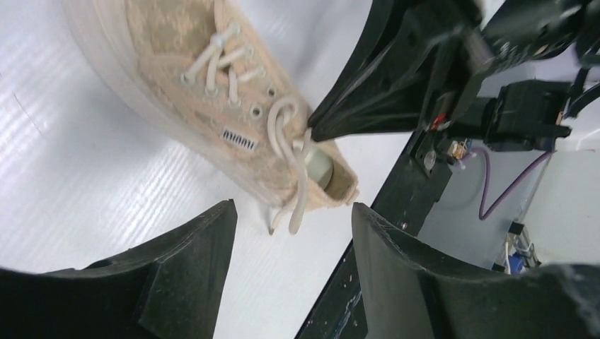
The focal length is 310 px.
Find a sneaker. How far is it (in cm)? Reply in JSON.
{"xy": [175, 52], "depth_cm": 19.7}
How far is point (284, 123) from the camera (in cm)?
21.1
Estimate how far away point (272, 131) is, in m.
0.205
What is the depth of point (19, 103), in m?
0.183
